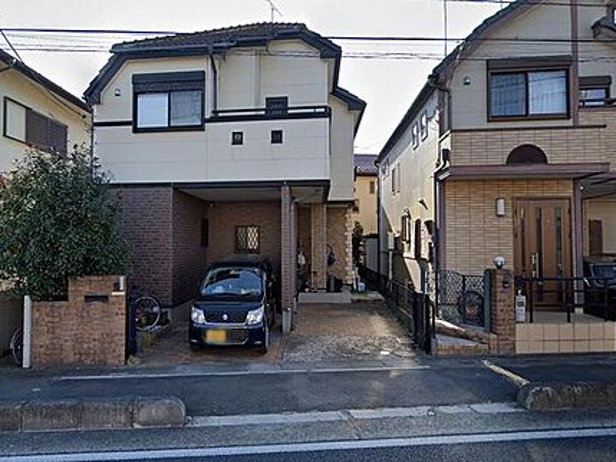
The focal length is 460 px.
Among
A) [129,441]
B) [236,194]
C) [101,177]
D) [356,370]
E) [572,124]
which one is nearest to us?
[129,441]

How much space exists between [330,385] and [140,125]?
8077 millimetres

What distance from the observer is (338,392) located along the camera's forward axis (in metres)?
6.21

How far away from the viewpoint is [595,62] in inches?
454

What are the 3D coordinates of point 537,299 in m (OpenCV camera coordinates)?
(5.34, 1.58, 10.49)

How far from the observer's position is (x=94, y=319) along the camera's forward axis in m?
7.79

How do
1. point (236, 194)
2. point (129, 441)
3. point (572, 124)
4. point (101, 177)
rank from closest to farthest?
point (129, 441) → point (101, 177) → point (572, 124) → point (236, 194)

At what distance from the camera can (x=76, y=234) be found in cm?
776

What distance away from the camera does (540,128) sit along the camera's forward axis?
33.0ft

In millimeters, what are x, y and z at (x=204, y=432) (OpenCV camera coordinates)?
(-1092, 2146, 4970)

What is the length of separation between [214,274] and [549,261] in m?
7.54

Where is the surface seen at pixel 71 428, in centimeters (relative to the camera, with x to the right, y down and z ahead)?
(-251, 210, 504)

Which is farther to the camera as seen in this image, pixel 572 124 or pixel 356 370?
pixel 572 124

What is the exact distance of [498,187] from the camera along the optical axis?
10.7 metres

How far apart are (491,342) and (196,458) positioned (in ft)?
18.4

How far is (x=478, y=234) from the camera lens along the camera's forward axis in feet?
35.2

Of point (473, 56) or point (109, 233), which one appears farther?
point (473, 56)

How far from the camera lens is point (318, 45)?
510 inches

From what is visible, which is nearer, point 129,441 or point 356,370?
point 129,441

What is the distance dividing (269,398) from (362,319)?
20.0 feet

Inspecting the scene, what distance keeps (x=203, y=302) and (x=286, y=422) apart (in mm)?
3847

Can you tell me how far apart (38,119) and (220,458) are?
13.2 metres

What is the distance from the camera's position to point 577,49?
11087 millimetres
